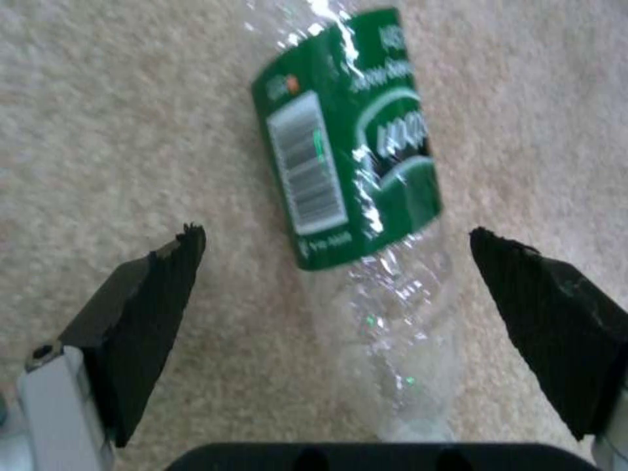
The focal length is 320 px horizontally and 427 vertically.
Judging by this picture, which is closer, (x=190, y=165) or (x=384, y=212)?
(x=384, y=212)

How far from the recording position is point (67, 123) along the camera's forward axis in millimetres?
112

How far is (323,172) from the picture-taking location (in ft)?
0.325

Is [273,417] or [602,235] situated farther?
[602,235]

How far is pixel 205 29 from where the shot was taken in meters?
0.138

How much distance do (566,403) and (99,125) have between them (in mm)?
161

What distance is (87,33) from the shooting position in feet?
0.387

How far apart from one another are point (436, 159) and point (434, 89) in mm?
34

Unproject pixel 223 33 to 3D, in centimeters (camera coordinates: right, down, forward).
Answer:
(-4.1, -6.8, 14.2)

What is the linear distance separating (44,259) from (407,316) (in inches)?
4.81

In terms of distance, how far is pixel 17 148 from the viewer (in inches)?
4.14

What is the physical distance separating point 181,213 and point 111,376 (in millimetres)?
68

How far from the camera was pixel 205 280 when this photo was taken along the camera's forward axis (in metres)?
0.129

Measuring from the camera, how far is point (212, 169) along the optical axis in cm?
13.5

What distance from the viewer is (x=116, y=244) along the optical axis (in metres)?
0.116

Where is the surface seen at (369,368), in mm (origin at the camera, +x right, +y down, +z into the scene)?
(19, 34, 111)

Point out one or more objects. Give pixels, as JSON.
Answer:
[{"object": "clear plastic bottle", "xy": [356, 197]}]

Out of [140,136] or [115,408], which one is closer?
[115,408]
